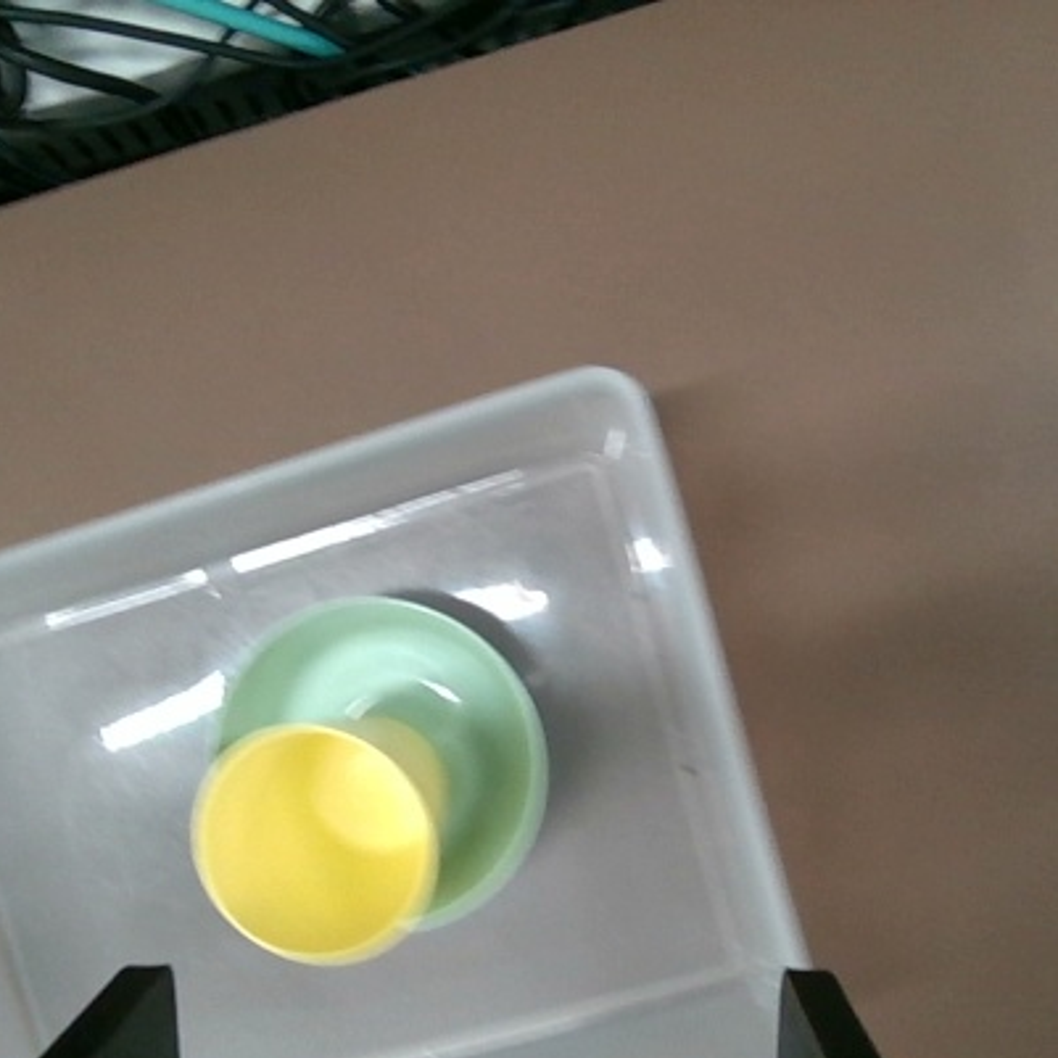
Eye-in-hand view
The yellow cup located at (315, 829) has a width of 7.8 centimetres.
The range from the camera to the yellow cup located at (315, 829) is 38.6 centimetres.
